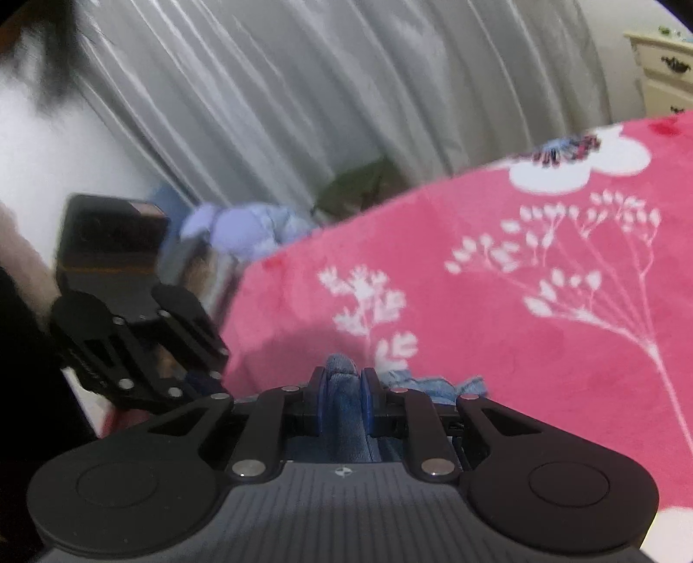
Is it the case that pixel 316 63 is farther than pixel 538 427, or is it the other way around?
pixel 316 63

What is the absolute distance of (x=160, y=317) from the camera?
7.65 inches

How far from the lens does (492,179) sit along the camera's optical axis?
338mm

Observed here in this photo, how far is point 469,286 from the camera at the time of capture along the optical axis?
0.25 meters

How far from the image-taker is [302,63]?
1001 millimetres

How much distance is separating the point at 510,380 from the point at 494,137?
1.19 metres

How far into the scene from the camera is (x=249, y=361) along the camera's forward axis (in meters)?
0.34

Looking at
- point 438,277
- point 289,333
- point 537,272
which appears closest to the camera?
point 537,272

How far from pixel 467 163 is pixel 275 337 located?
1.11 meters

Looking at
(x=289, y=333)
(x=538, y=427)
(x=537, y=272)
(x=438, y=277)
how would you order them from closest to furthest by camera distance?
(x=538, y=427) → (x=537, y=272) → (x=438, y=277) → (x=289, y=333)

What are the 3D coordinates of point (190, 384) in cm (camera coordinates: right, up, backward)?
(-8.6, -5.0, -16.4)

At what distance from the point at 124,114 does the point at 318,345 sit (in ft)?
5.34

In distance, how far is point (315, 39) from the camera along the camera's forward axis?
922 millimetres

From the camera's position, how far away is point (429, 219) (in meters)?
0.34

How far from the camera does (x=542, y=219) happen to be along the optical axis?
9.90 inches

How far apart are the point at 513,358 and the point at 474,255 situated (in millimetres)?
111

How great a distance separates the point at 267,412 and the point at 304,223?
1.00 metres

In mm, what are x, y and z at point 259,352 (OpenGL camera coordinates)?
(-91, -60, -340)

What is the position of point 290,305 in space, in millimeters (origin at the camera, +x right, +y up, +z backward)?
(-60, -10, -371)

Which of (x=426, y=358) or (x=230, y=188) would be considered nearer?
(x=426, y=358)

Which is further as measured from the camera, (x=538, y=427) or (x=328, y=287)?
(x=328, y=287)

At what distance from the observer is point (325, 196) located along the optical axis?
4.322 feet

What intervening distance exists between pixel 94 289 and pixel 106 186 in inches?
59.58
